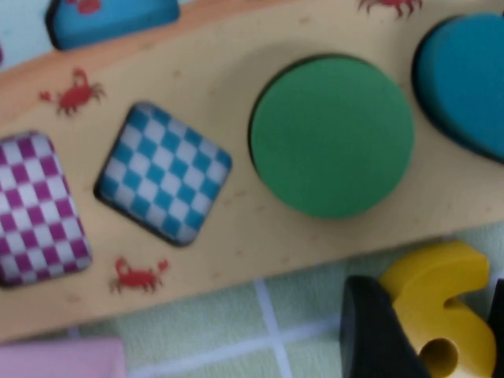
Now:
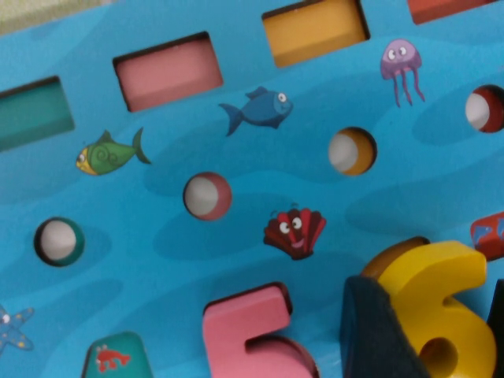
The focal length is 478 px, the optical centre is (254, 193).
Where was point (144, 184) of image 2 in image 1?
out of view
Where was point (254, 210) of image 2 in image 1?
out of view
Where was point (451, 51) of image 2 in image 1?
out of view
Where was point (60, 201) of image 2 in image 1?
out of view
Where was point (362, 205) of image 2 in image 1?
out of view
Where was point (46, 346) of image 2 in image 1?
out of view
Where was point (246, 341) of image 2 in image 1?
out of view
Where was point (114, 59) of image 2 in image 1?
out of view
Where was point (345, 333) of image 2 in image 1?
on the gripper
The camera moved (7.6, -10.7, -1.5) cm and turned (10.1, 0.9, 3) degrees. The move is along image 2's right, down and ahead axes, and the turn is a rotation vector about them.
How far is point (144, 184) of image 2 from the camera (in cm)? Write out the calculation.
Same point in image 1: out of view, so can't triangulate
Depth ≈ 12.8 cm
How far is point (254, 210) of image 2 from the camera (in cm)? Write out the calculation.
Same point in image 1: out of view, so can't triangulate
Depth ≈ 12.9 cm
